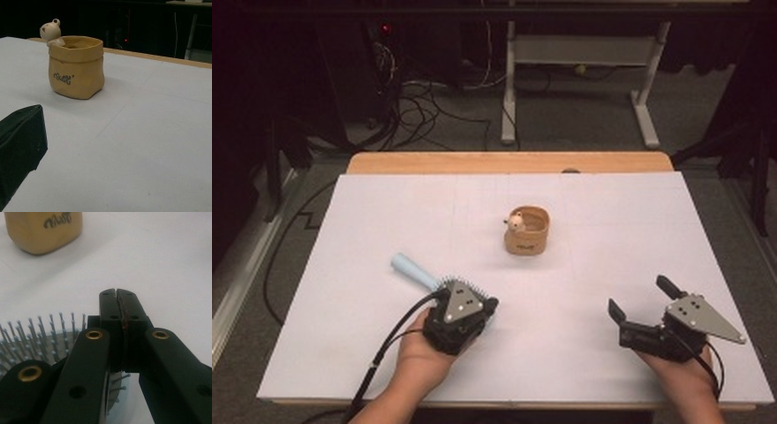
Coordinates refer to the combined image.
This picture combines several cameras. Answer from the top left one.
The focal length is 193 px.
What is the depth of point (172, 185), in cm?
16.4
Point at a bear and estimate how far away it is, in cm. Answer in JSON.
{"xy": [50, 30], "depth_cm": 25.1}
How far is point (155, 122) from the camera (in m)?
0.24
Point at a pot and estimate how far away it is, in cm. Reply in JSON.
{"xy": [75, 66], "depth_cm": 25.7}
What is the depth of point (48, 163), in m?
0.18
